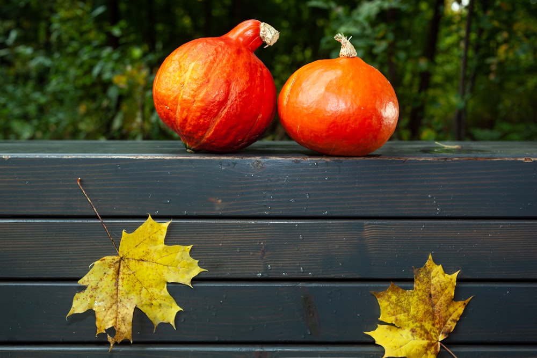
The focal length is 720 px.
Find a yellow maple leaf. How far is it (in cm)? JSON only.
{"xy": [136, 282], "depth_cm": 94.6}
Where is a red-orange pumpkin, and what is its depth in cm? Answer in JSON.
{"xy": [218, 89], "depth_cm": 93.2}
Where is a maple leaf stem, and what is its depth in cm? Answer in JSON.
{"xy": [97, 214], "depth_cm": 95.3}
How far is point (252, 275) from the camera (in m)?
0.967
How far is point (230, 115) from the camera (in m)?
0.942
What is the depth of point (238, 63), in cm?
95.5
